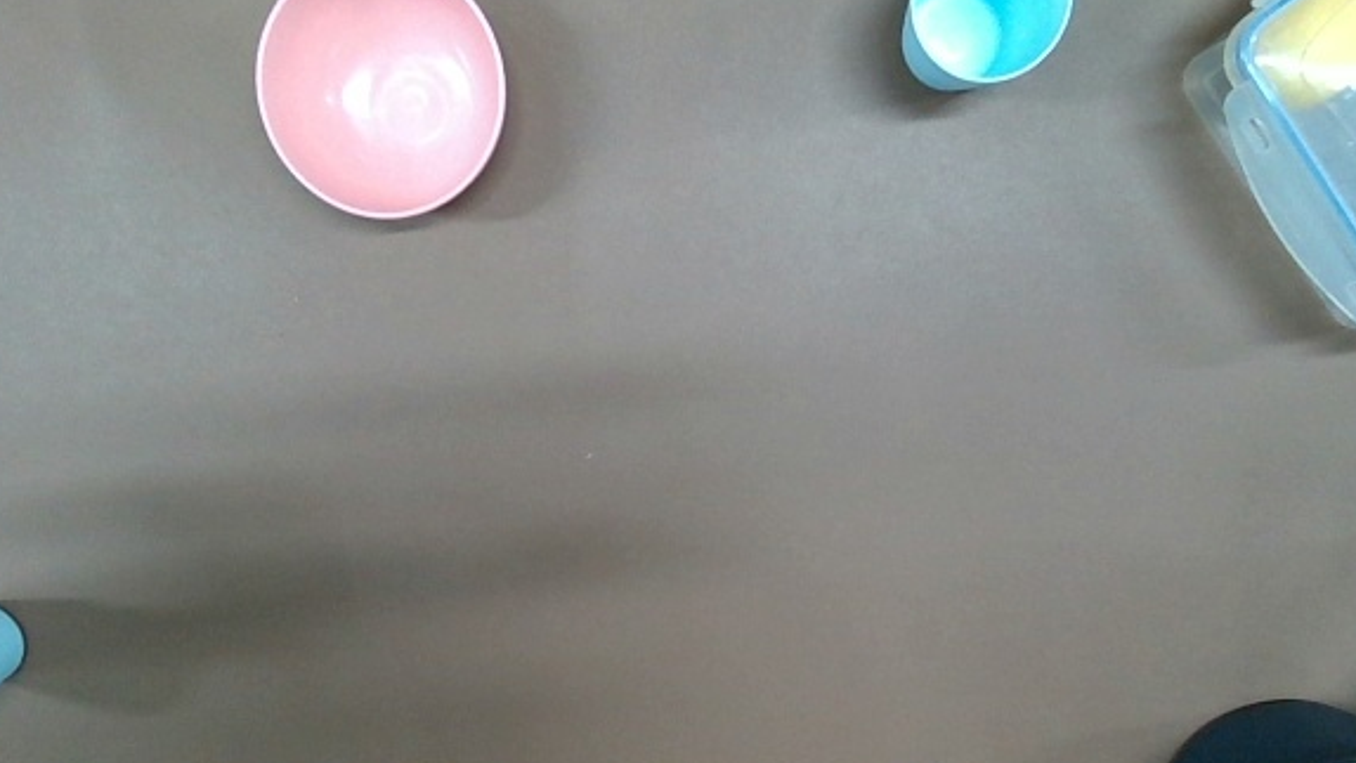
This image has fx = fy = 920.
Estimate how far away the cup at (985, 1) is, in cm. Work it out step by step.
Actual size ≈ 8.7 cm
Edge pixels: (910, 1), (1071, 1)
Apparent size = 1071 - 910 = 161 px
Depth = focal length × actual size / apparent size = 920 × 8.7 / 161 = 49.7 cm
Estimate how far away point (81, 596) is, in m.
0.618
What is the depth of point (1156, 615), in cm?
57.7
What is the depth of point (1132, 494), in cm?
56.1
